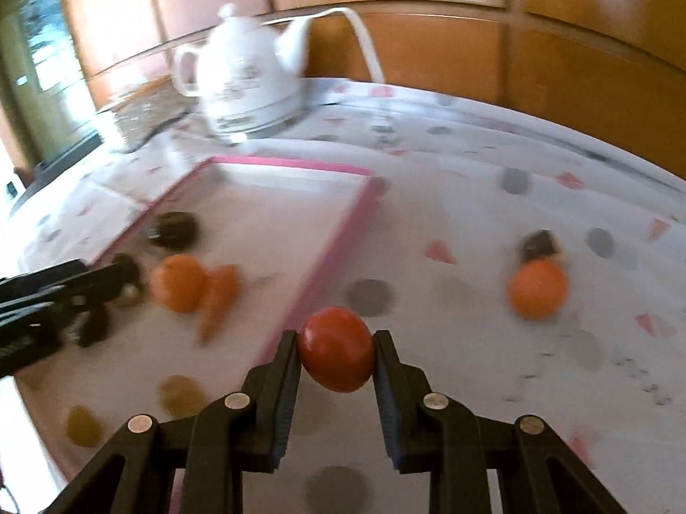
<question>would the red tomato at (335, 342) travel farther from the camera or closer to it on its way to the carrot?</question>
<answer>farther</answer>
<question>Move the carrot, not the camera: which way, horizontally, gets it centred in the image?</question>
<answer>right</answer>
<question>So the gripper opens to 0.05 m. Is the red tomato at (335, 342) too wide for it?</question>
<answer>No.</answer>
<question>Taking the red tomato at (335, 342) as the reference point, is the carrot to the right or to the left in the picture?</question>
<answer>left</answer>
